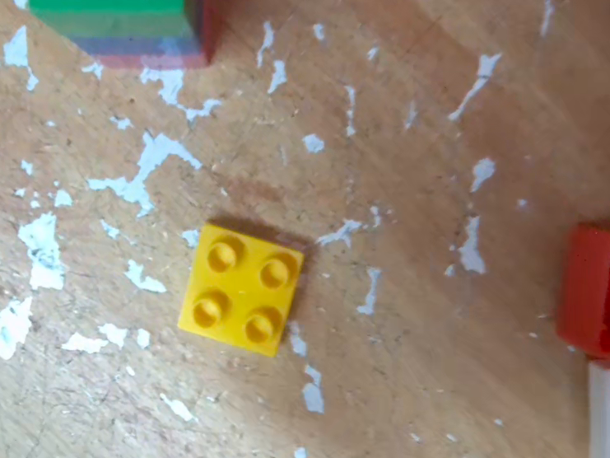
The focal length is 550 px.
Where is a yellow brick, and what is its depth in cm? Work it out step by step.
Pixel: (242, 272)
Edge pixels: (225, 342), (255, 238)
Span in pixels = √((255 − 225)² + (342 − 238)²) = 108 px
Real span ≈ 3.1 cm
Depth = focal length × real span ÷ span in pixels = 550 × 3.1 ÷ 108 = 15.8 cm
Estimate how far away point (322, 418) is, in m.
0.18
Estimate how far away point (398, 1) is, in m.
0.16
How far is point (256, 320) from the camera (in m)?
0.17
